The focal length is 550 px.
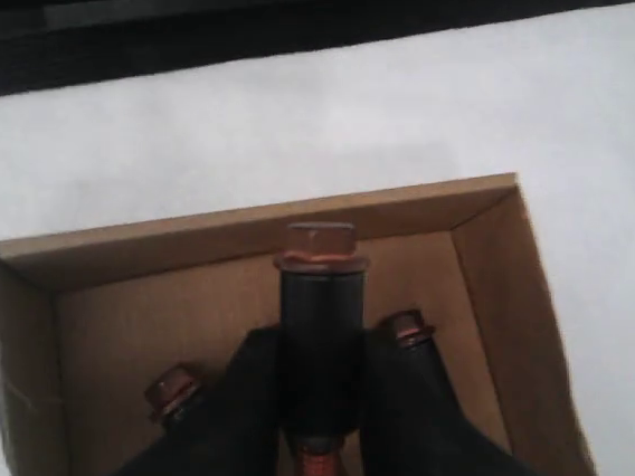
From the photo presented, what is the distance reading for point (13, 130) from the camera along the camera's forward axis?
23.2 centimetres

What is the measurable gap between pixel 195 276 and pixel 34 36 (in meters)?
0.13

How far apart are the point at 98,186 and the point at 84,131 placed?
28 millimetres

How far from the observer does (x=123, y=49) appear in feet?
0.84

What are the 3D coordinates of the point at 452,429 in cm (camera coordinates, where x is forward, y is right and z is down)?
(8.0, 1.9, 2.7)

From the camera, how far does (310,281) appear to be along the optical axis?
0.358 feet

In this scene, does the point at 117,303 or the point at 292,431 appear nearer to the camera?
the point at 292,431

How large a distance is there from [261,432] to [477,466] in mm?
34

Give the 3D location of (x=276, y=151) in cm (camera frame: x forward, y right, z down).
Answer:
(25.4, -1.9, -4.0)

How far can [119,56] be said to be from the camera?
256 mm

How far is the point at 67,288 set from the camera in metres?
0.22

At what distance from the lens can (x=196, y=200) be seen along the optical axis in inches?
9.27

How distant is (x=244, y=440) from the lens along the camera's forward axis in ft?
0.25

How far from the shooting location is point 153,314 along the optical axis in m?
0.23

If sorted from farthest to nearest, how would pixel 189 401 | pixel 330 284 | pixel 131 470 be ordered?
pixel 189 401, pixel 330 284, pixel 131 470

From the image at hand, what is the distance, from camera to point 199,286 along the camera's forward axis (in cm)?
23.6

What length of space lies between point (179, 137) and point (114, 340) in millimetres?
91

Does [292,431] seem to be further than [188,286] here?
No

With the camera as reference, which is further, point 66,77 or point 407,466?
point 66,77

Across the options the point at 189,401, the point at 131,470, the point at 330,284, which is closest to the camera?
the point at 131,470

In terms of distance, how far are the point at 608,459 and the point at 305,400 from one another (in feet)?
0.76

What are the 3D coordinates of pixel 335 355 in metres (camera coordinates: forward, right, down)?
(0.108, 0.004, 0.023)

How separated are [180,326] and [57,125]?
101 millimetres
